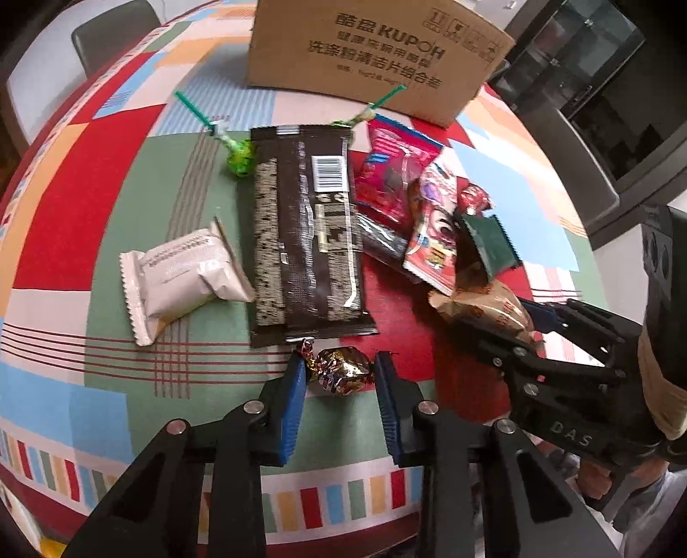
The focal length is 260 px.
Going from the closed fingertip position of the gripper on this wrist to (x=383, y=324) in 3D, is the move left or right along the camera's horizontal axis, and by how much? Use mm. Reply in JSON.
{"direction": "right", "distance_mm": 24}

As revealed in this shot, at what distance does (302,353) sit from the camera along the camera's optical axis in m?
0.117

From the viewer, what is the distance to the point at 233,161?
5.43 inches

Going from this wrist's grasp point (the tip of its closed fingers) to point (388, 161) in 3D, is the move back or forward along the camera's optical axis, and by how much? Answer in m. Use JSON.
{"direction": "forward", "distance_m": 0.019}

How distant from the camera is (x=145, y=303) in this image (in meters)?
0.095

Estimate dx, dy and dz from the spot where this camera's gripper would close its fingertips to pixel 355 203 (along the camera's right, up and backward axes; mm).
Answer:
(8, 81, -2)

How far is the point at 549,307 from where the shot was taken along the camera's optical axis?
0.448ft

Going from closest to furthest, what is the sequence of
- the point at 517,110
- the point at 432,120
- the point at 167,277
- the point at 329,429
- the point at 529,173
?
the point at 167,277 < the point at 329,429 < the point at 432,120 < the point at 529,173 < the point at 517,110

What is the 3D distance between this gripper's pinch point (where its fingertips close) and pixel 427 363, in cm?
5.5

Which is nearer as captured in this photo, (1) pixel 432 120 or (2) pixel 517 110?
(1) pixel 432 120

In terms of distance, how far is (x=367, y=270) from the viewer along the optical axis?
153 mm

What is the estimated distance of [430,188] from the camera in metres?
0.160

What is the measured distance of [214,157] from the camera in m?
0.153

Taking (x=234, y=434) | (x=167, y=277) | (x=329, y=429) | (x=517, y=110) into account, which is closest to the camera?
(x=234, y=434)

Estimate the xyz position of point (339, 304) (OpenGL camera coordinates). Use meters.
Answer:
(0.000, -0.006, -0.124)

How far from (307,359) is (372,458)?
0.065 metres

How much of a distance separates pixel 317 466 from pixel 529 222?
0.317 metres

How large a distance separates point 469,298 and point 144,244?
192 mm

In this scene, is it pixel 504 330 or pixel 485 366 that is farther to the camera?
pixel 485 366

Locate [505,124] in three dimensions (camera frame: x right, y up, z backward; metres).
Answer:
(0.329, 0.333, -0.369)

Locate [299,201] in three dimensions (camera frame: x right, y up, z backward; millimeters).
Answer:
(-20, 45, -125)

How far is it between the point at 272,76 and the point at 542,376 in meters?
0.301

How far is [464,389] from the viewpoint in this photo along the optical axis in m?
0.147

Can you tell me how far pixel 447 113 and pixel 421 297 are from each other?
0.223m

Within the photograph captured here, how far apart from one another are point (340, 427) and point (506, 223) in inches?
9.42

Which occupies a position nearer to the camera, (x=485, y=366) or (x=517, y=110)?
(x=485, y=366)

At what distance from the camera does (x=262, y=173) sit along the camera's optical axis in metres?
0.124
